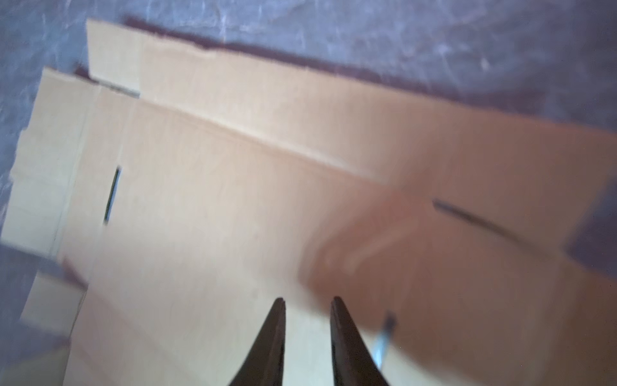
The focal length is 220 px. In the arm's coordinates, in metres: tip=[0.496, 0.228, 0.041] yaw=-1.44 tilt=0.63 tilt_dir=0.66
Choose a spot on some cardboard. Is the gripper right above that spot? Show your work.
Cardboard: at (286, 168)
Where the gripper would land: (314, 294)
Error right in the picture ~ -0.014 m
Error up in the picture ~ 0.061 m
Picture right, in the arm's axes = (cos(yaw), sin(yaw)) = (cos(-1.44), sin(-1.44)) = (0.130, -0.991)
Picture up, in the arm's axes = (-sin(yaw), cos(yaw)) = (0.991, 0.130)
Move = error right * picture right + error up * picture up = -0.014 * (0.130, -0.991) + 0.061 * (0.991, 0.130) = (0.059, 0.022) m
Target = tip + move = (0.496, 0.228) + (0.059, 0.022) = (0.555, 0.250) m
Distance to move = sqrt(0.059**2 + 0.022**2) = 0.063 m
Lined up (within 0.02 m)? 0.063 >= 0.02, so no
